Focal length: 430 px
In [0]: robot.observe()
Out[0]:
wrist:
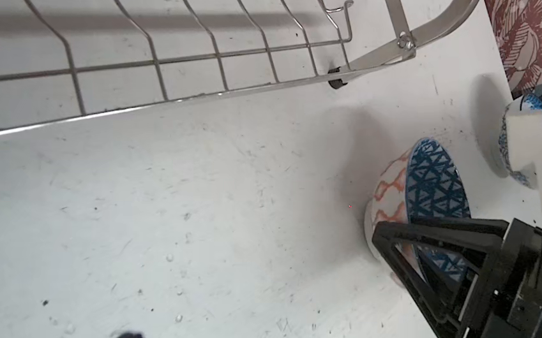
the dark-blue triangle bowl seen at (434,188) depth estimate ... 295 millimetres
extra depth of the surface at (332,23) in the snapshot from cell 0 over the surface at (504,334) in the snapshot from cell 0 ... 145 millimetres
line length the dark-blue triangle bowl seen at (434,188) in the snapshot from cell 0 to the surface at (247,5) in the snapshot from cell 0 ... 180 millimetres
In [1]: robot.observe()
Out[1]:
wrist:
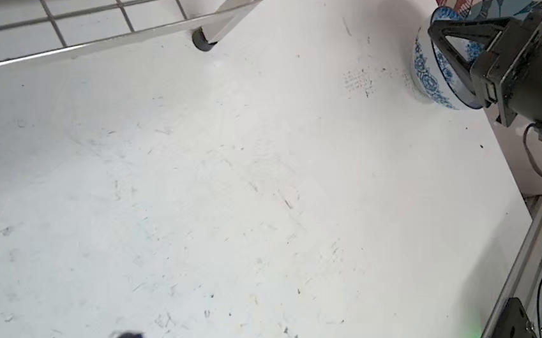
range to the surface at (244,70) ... 339 millimetres
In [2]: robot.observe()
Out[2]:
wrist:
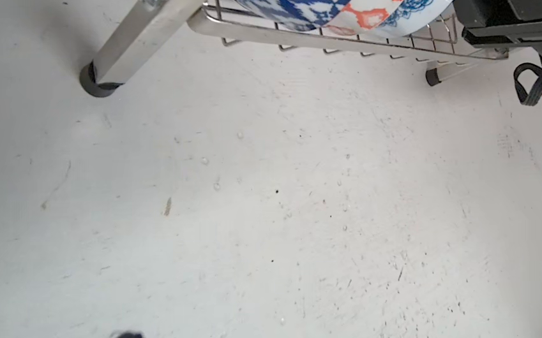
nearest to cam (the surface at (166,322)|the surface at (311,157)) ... The surface at (166,322)
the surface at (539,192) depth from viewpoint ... 535 millimetres
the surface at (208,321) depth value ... 236 millimetres
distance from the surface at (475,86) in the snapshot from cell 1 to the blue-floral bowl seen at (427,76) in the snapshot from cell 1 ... 120 millimetres
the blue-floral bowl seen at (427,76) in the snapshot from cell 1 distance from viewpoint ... 445 millimetres
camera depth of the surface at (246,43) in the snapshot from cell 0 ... 299 millimetres
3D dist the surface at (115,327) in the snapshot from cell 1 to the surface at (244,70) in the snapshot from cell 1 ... 178 millimetres
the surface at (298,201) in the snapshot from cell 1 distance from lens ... 344 millimetres
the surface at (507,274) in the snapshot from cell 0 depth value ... 219 millimetres
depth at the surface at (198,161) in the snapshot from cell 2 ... 245 millimetres
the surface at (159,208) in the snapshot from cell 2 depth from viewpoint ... 229 millimetres
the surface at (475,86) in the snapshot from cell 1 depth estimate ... 329 millimetres
